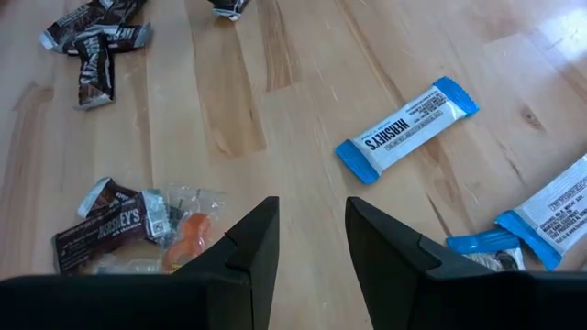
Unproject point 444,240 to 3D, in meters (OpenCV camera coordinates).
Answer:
(0.087, 0.044, 0.169)

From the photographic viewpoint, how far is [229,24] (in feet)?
0.888

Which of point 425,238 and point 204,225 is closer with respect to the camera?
point 425,238

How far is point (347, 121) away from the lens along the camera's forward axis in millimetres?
211

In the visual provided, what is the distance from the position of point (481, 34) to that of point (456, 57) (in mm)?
30

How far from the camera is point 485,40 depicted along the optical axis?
0.221 m

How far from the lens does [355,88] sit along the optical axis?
22.1cm

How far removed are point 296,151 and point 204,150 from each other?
68 mm

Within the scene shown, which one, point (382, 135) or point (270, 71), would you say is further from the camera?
point (270, 71)

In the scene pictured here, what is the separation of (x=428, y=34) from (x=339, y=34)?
0.227 feet

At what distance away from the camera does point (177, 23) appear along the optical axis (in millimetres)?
282

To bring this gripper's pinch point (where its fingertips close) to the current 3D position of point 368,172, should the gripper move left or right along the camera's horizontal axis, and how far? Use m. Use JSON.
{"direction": "right", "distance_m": 0.037}

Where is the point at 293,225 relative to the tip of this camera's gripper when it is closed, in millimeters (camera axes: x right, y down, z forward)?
(-10, 20, 77)

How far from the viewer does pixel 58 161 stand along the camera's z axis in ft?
0.769

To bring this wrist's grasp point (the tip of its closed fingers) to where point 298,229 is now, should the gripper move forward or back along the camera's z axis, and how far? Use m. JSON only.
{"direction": "forward", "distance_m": 0.075}

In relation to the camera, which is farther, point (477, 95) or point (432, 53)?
point (432, 53)

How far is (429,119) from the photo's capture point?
19.0 cm

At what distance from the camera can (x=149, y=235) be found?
0.181 m

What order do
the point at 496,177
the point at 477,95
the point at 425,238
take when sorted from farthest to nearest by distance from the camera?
the point at 477,95, the point at 496,177, the point at 425,238

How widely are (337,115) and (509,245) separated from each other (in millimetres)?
127

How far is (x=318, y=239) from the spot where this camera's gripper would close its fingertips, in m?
0.076

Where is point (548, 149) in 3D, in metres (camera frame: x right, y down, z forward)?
(0.157, -0.008, 0.182)

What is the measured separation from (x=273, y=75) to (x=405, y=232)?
0.615 feet

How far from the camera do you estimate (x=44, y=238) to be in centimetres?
20.8

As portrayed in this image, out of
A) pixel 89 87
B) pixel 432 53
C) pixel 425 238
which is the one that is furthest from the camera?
pixel 89 87

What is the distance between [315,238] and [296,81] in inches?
4.78

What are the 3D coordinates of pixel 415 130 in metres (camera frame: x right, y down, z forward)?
(0.079, -0.021, 0.189)
